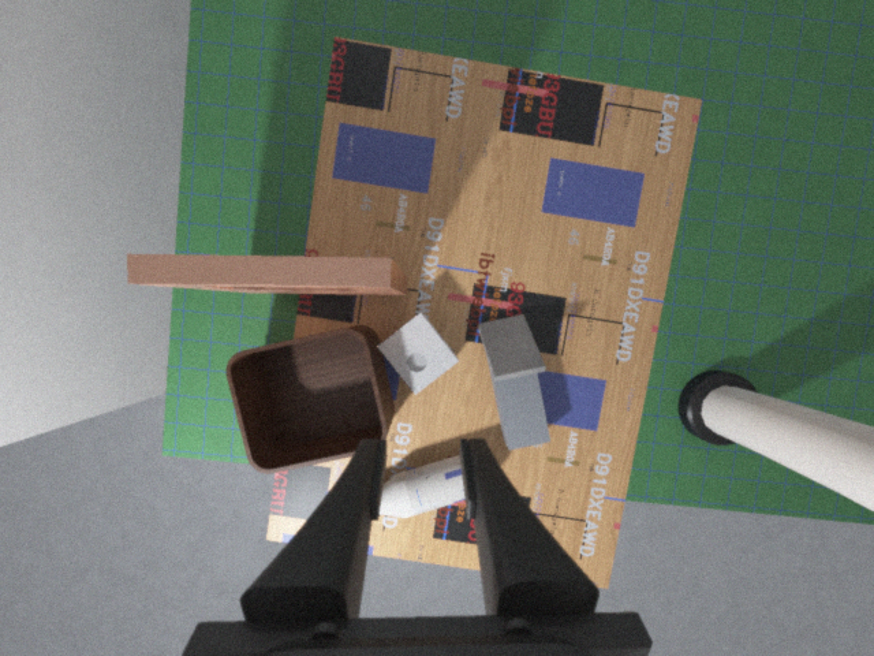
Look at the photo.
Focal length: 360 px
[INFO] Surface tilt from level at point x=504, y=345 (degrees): 43
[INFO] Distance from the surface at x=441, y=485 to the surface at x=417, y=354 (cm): 15
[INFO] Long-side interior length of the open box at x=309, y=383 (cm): 14
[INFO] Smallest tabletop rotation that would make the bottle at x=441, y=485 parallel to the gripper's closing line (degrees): 18
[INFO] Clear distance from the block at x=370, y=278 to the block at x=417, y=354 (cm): 3
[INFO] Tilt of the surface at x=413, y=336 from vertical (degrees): 90
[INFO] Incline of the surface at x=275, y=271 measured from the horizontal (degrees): 0
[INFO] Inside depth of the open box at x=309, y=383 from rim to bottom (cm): 7
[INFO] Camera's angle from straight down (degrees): 3
